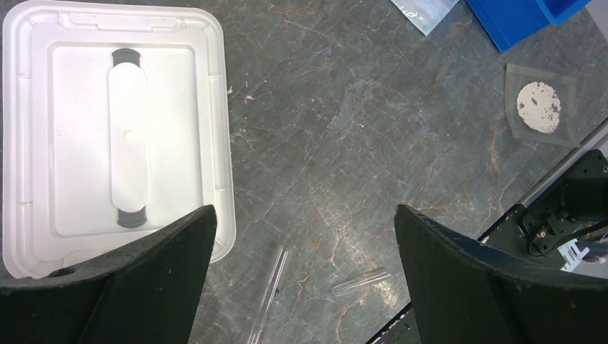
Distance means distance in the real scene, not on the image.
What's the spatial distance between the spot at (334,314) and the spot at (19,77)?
~0.433 meters.
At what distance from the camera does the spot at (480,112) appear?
~0.456 meters.
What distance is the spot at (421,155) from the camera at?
~0.426 meters.
